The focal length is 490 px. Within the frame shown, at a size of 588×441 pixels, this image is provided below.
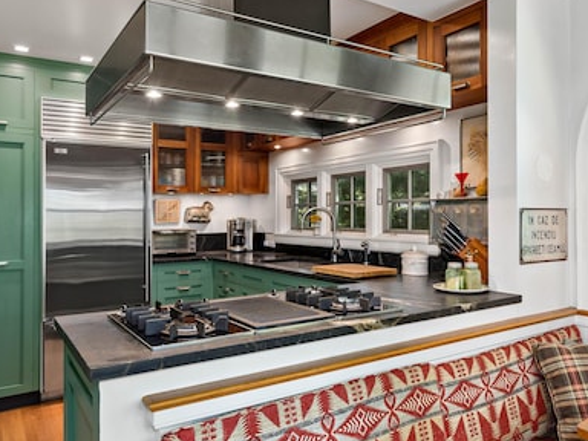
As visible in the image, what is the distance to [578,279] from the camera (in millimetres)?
2580

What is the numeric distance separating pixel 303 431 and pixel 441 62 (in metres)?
2.18

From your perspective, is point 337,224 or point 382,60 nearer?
point 382,60

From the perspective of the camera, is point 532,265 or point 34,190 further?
point 34,190

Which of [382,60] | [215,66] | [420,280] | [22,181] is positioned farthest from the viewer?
[22,181]

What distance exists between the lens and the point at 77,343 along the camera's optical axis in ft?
5.01

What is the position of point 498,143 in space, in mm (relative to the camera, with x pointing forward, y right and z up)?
(2447, 1027, 390)

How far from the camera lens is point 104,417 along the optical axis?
1.36 meters

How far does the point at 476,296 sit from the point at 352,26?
1984 millimetres

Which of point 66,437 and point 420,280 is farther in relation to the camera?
point 420,280

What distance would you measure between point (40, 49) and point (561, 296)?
3.75m

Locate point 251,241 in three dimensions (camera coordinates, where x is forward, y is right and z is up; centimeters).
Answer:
(510, -43, -21)

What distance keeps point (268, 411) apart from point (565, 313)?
5.98 ft

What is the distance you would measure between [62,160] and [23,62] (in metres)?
0.78

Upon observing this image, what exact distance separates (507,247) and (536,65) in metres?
0.93

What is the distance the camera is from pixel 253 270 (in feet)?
12.7

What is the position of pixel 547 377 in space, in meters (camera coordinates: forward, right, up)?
(2.08, 1.07, -0.66)

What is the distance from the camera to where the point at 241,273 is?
408 cm

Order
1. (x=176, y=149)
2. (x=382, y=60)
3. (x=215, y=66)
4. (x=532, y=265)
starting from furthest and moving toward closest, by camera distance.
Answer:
1. (x=176, y=149)
2. (x=532, y=265)
3. (x=382, y=60)
4. (x=215, y=66)

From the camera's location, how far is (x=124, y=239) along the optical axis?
3.96 metres

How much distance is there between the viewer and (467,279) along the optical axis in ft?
7.87

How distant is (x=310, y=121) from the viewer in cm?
259

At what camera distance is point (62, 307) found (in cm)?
377
